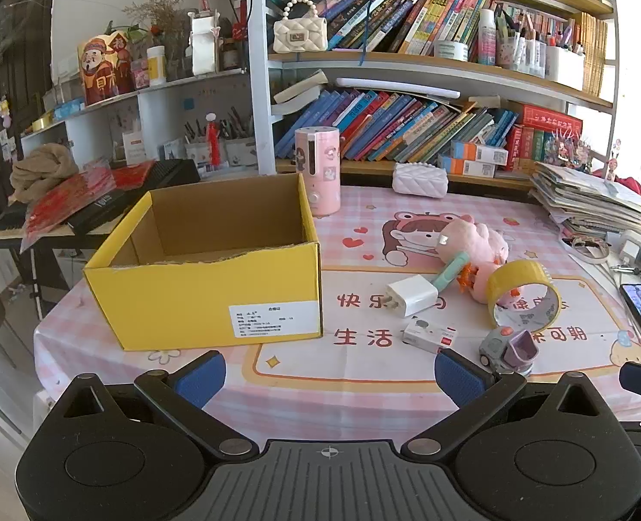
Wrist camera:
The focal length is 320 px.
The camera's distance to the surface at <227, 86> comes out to 94.3 cm.
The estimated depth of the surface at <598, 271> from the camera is 42.3 cm.
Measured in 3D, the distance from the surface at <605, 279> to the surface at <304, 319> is 52.5 cm.
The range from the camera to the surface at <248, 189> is 45.5 cm.
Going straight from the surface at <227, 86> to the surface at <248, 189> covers 71.7 cm.
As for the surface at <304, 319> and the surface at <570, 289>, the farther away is the surface at <570, 289>.
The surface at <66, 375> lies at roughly 38.0 cm from the camera.
